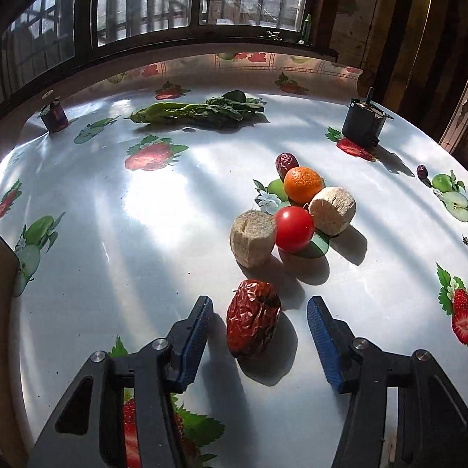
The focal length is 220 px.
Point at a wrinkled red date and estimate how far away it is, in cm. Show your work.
Location: (252, 320)
Opposite edges: (227, 312), (275, 328)
Apparent size = √((275 - 227)² + (328 - 312)²) = 51 px
True size ≈ 2.6 cm
Distance from the camera = focal length · true size / apparent size = 220 · 2.6 / 51 = 11.2 cm
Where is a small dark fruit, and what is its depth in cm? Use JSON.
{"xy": [422, 172], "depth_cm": 25.1}
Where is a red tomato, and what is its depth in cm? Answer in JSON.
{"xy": [293, 228], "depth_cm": 14.0}
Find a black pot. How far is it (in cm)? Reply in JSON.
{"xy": [365, 120], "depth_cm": 25.3}
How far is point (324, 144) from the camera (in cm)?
26.3
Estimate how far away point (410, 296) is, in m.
0.14
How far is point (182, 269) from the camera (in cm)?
13.9
